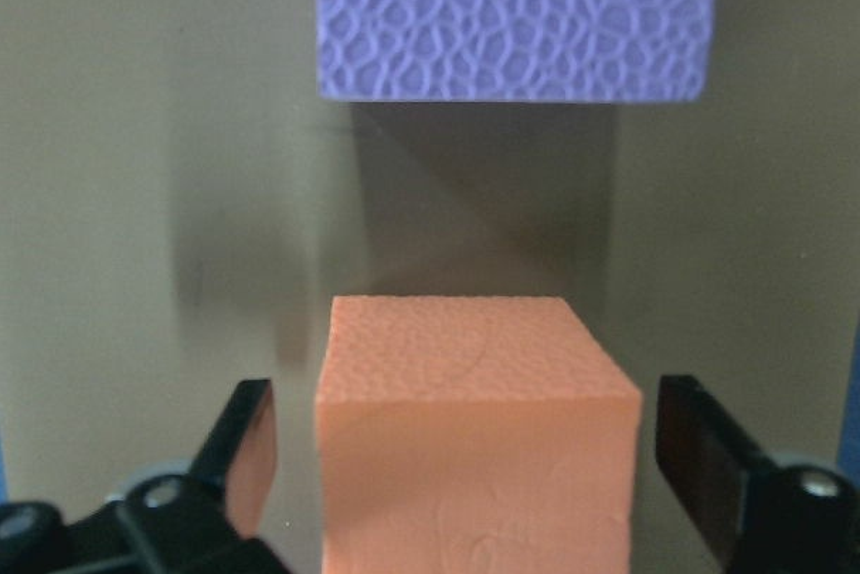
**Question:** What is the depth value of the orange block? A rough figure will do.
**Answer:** 116 mm.

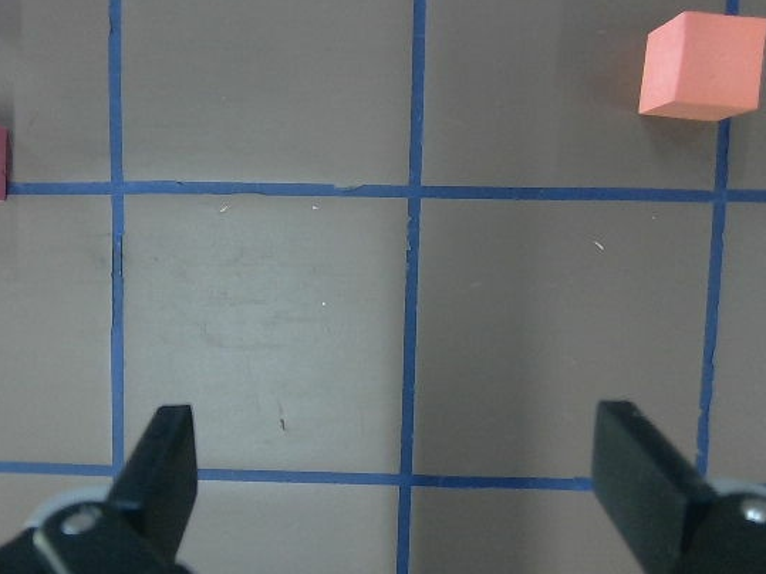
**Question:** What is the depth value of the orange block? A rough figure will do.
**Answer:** 451 mm.

